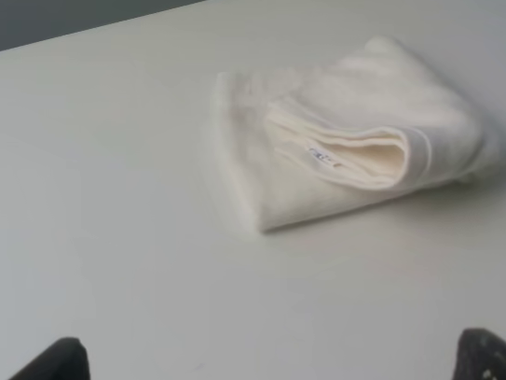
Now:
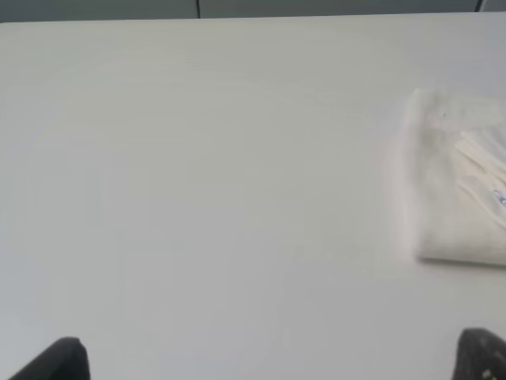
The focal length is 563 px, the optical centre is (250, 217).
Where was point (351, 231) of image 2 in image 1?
[194, 225]
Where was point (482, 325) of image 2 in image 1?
[332, 274]
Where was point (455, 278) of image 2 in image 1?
[299, 239]
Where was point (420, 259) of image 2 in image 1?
[264, 231]
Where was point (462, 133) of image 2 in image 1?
[269, 104]
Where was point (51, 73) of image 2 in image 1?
out of view
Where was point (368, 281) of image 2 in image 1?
[222, 268]
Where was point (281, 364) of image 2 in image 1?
[159, 378]
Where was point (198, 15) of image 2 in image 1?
out of view
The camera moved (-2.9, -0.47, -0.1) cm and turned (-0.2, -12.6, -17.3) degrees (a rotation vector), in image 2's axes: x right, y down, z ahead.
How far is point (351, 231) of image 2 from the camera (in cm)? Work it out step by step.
Match in image 1: (194, 225)
Lens distortion: small
Corrected for the turn = (194, 225) rotated by (0.2, 12.6, 17.3) degrees = (317, 225)
Disparity in x = 317 - 351 = -34 px
Pixels from centre = 317 - 250 = 67 px
Depth = (focal length * move right - pixels from centre * move ahead) / disparity = (563 * (-2.9) - 67 * (-0.1)) / (-34) = (-1632.7 - (-6.7)) / (-34) = -1626 / (-34) = 47.8 cm
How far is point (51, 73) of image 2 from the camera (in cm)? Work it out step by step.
Match in image 1: out of view, so can't triangulate
Depth ≈ 59.8 cm
